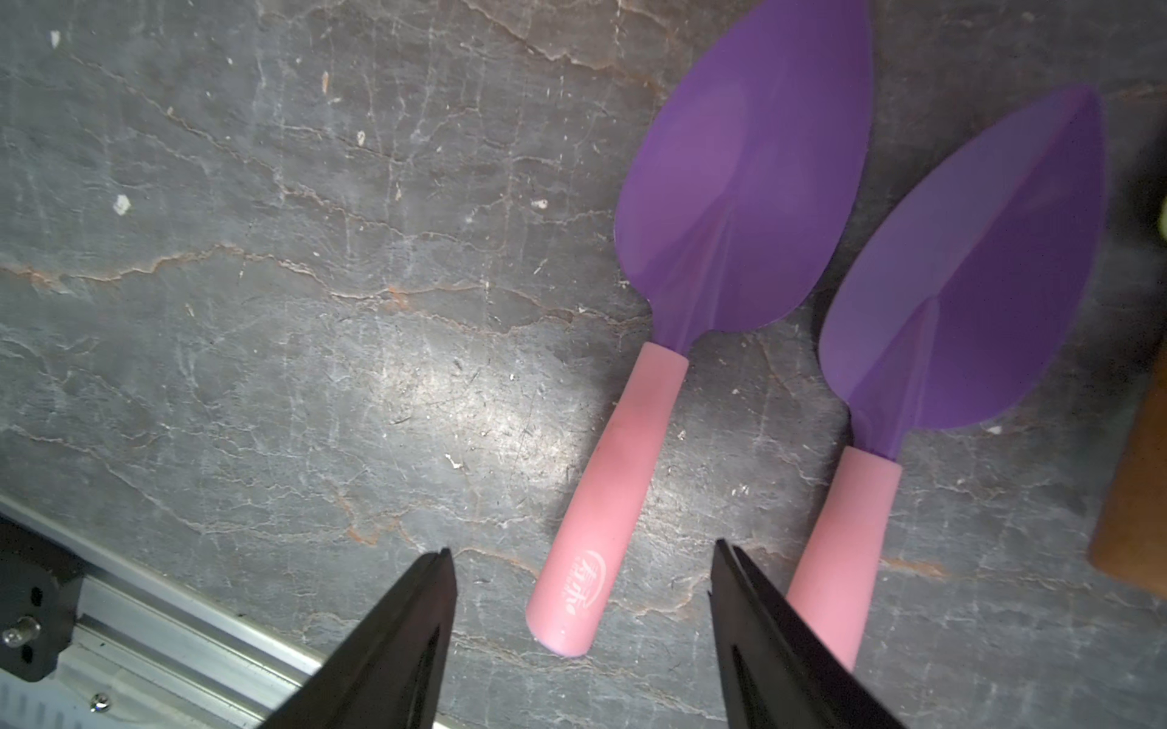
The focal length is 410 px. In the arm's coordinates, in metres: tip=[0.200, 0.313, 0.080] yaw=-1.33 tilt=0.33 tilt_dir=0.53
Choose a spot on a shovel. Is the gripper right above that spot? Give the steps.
Shovel: at (606, 498)
Spot straight below the gripper: (590, 491)
Gap right in the picture ≈ 0.006 m
Gap up in the picture ≈ -0.002 m
Picture right, in the arm's axes = (cos(yaw), sin(yaw)) = (cos(-1.33), sin(-1.33)) = (0.238, -0.971)
Picture up, in the arm's axes = (-sin(yaw), cos(yaw)) = (0.971, 0.238)
Move = gap right · picture right + gap up · picture up = 0.006 · (0.238, -0.971) + (-0.002) · (0.971, 0.238) = (-0.001, -0.006) m
New position = tip + move = (0.200, 0.313) + (-0.001, -0.006) = (0.199, 0.307) m
Distance to move = √((-0.001)² + (-0.006)²) = 0.006 m
Lined up (within 0.02 m)? 0.006 < 0.02, so yes
